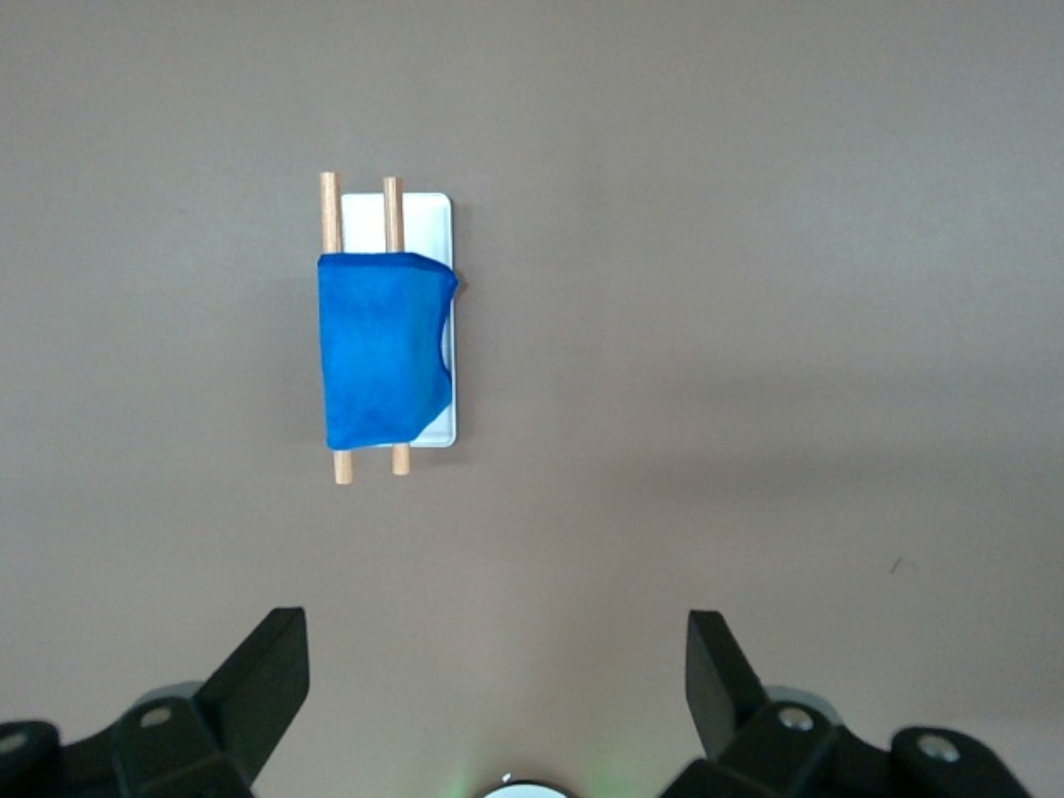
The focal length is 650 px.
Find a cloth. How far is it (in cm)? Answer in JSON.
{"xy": [383, 303], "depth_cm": 50.4}
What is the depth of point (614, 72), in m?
0.584
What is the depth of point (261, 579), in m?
0.674
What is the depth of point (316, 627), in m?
0.681
